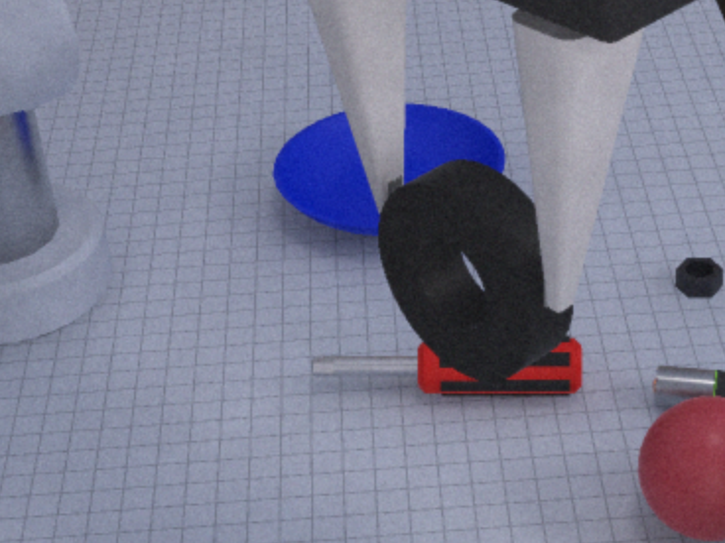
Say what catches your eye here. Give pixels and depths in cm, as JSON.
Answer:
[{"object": "nut", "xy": [698, 278], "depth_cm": 79.3}, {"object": "ball", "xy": [712, 469], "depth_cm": 63.3}]

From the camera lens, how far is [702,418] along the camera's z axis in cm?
64.4

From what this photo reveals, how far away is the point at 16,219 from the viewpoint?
793 millimetres

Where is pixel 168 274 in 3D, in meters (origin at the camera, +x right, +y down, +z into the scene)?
(-0.097, 0.002, 0.846)

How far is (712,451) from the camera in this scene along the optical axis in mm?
635

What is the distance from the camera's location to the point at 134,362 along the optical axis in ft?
2.589

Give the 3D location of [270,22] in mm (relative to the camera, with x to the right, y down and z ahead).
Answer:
(-57, -156, 1061)

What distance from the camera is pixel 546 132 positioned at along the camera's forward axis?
0.458m

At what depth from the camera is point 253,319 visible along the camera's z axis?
81.0cm

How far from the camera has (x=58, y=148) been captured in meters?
0.954

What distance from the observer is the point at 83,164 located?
0.938 metres
